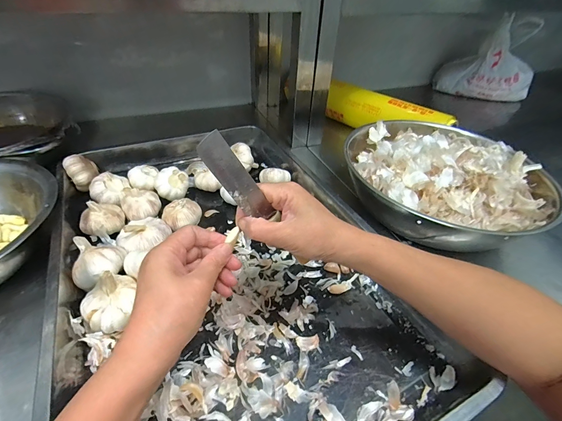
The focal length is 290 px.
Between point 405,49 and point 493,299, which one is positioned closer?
point 493,299

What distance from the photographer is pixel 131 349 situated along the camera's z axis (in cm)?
19.9

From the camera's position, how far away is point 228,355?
31.3cm

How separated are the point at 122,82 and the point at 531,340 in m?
1.268

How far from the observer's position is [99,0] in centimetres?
93.8

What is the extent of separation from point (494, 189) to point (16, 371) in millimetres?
633

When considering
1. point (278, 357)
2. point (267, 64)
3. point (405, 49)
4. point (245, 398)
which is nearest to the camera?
point (245, 398)

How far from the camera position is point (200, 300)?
225mm

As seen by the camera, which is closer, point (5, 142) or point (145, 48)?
point (5, 142)

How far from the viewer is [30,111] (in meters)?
0.640

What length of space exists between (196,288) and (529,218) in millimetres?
475

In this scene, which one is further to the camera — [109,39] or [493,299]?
[109,39]

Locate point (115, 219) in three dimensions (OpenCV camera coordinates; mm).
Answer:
(-245, 13, 422)

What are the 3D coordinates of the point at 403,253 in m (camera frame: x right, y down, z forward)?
(0.116, 0.041, 0.279)

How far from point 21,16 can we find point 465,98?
1.441m

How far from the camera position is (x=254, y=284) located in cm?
38.1

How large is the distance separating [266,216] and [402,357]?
216 mm

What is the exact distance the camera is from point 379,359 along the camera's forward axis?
323 millimetres

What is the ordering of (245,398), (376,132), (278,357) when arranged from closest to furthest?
(245,398), (278,357), (376,132)

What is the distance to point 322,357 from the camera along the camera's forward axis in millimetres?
322

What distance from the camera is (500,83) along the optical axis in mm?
989

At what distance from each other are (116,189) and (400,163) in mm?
456

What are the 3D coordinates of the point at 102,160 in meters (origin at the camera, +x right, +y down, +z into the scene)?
(-0.333, -0.093, 0.529)
